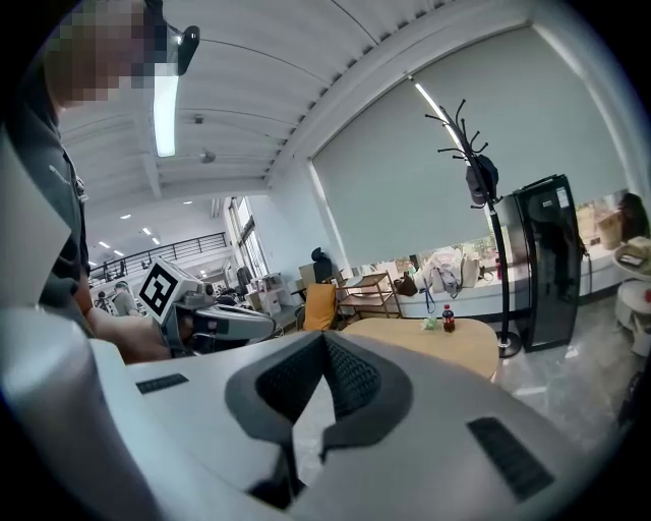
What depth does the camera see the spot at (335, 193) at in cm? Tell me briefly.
It's roughly 212 centimetres from the lens.
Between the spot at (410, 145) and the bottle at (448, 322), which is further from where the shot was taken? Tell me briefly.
The spot at (410, 145) lies farther out.
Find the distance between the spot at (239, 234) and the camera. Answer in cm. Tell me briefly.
The camera is 557 centimetres from the spot at (239, 234).
